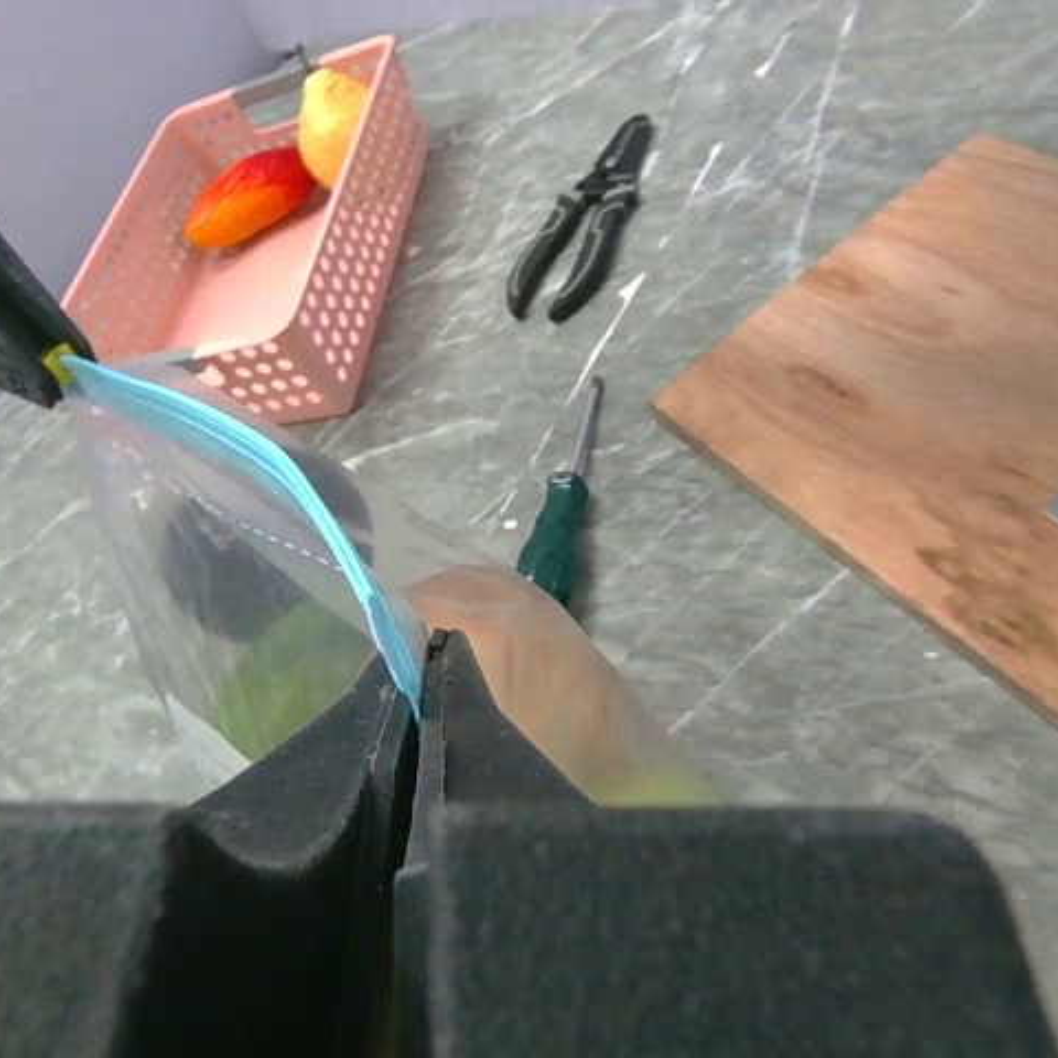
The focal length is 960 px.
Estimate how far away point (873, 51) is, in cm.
57.2
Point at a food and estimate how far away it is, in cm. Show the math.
Location: (263, 188)
Opposite edges: (227, 170), (264, 230)
Size in the image = sqrt((264 - 227)**2 + (230 - 170)**2) = 70 px
Physical size ~ 5.0 cm
Depth = focal length * physical size / size in the image = 960 * 5.0 / 70 = 68.6 cm
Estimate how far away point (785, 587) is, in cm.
40.1
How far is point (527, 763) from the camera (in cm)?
8.9
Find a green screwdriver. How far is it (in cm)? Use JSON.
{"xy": [547, 556], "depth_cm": 43.6}
